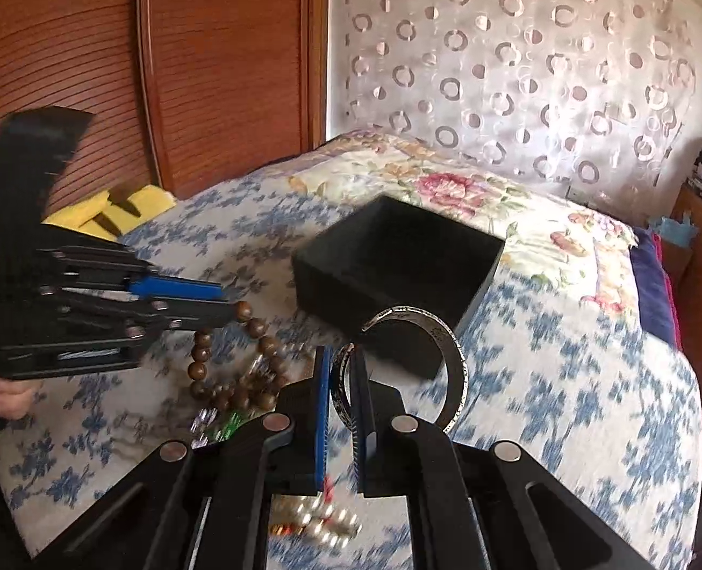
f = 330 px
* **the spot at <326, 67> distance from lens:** 198.4 centimeters.
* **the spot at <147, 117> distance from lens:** 70.6 centimeters.
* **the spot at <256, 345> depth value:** 24.4 centimeters.
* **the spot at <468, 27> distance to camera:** 141.3 centimeters.
